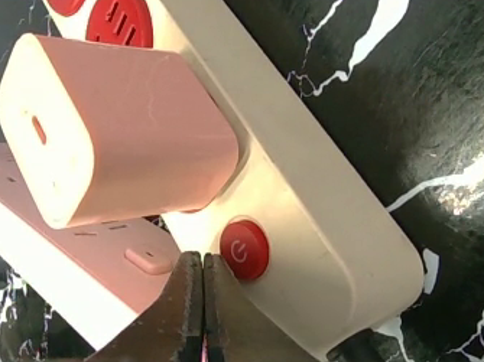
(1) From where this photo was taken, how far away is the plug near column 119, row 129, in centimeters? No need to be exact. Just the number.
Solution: 12
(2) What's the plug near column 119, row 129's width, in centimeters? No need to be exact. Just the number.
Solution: 5
